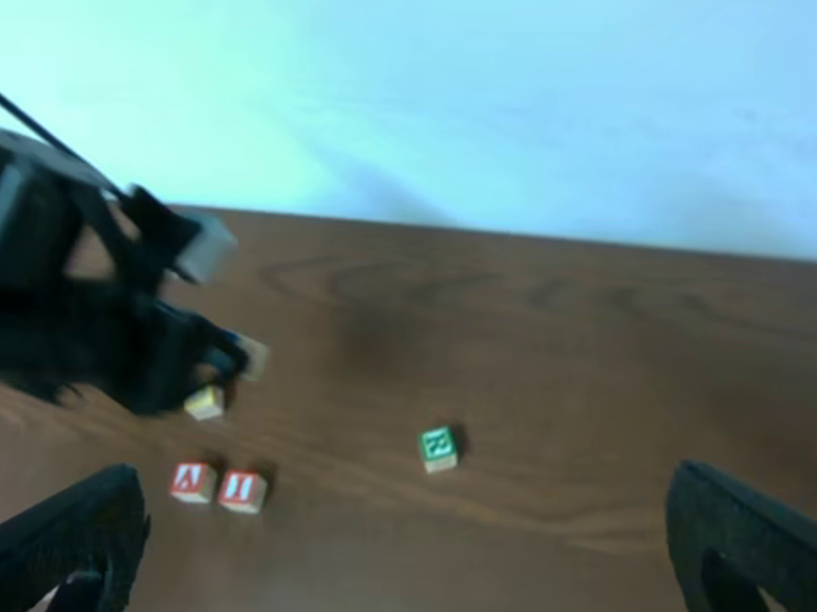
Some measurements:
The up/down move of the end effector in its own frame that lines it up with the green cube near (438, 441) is 262 mm down.
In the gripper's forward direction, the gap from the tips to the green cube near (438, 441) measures 347 mm.
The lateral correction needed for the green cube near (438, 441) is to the right.
